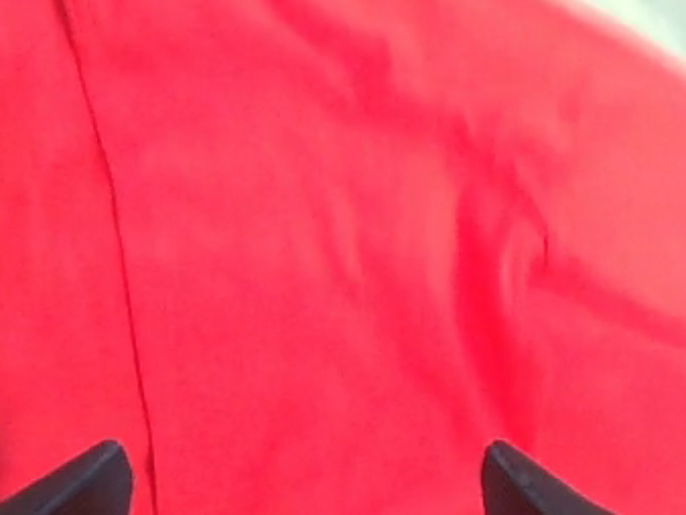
Compute the lateral displacement of the red t-shirt at (240, 181) from the center of the fingertips. (in inches) -> left 1.0
In the approach direction, what's the distance between the fingertips and the red t-shirt at (240, 181)? (in inches) -> 5.5
